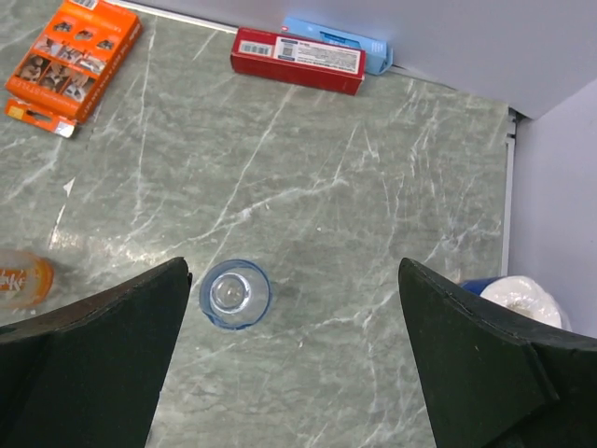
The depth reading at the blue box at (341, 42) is 54 cm.
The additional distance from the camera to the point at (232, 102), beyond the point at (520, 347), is 47 cm.
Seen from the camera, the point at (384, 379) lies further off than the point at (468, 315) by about 38 cm.
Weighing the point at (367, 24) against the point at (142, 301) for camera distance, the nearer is the point at (142, 301).
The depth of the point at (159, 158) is 50 cm.
